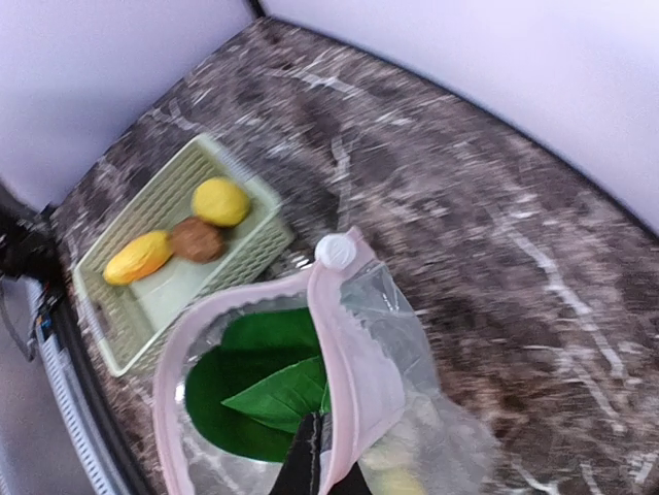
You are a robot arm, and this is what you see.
Q: What distance separates point (147, 416) from point (35, 135)? Measure in centimeters.
A: 65.0 cm
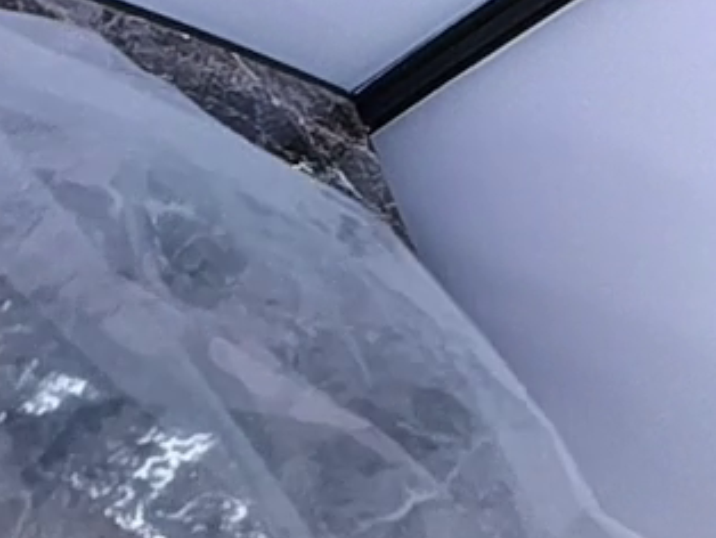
Q: What distance separates point (106, 133) from point (589, 324)? Measure in centimeters.
A: 39.6 cm
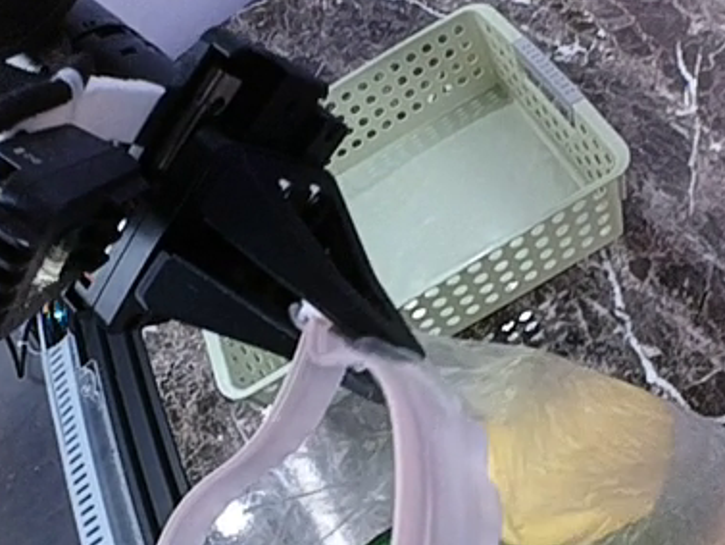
Q: What distance separates point (158, 10) from point (543, 299)? Measure in centimeters.
A: 62.7 cm
